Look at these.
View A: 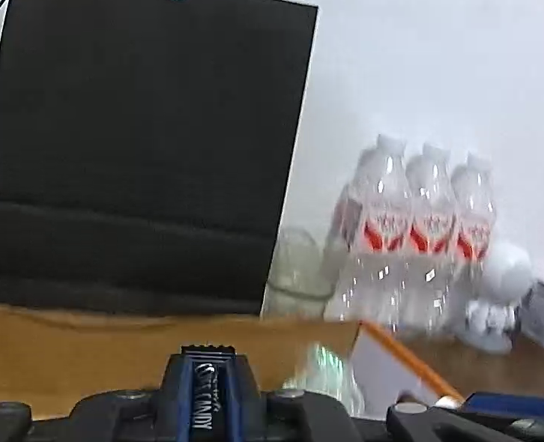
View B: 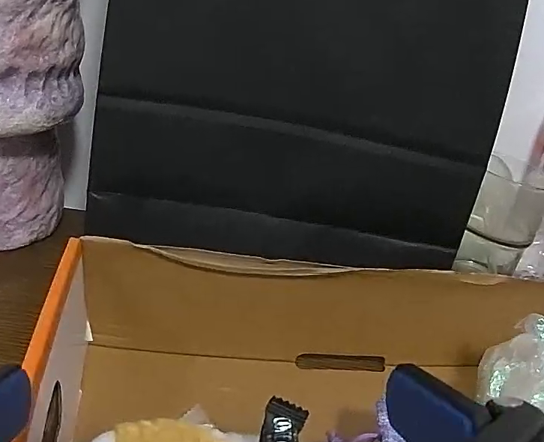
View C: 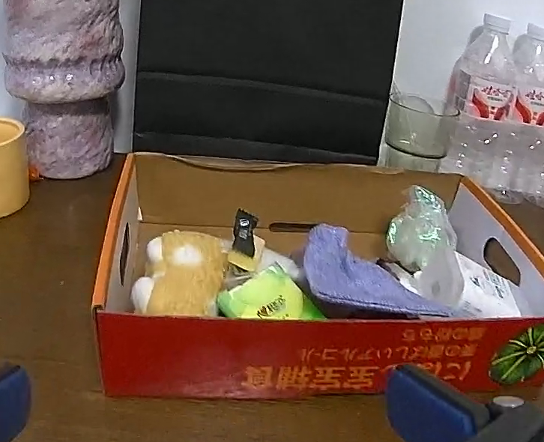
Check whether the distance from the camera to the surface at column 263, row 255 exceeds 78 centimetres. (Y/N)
N
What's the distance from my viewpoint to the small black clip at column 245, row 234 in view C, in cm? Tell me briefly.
38.4 centimetres, roughly.
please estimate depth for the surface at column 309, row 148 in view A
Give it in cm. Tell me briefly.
Roughly 60.4 centimetres.
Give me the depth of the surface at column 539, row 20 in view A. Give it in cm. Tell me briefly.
It's about 64.6 centimetres away.
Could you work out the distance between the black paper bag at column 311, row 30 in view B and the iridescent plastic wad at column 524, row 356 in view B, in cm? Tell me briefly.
Somewhere around 22.4 centimetres.
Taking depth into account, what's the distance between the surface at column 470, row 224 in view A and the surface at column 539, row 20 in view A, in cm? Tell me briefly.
approx 29.4 centimetres
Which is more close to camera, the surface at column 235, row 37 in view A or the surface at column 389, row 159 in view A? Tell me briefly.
The closer one is the surface at column 235, row 37 in view A.
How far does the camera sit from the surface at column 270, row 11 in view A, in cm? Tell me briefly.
Looks like 43.7 centimetres.
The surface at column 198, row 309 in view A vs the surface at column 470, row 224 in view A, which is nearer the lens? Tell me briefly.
Pretty sure it's the surface at column 198, row 309 in view A.
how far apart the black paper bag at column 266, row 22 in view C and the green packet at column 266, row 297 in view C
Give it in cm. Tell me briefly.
Looks like 28.9 centimetres.
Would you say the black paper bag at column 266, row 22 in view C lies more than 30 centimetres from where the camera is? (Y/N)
Y
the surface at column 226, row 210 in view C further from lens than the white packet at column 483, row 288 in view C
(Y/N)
Y
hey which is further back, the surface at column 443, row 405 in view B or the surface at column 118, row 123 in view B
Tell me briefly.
The surface at column 118, row 123 in view B is more distant.
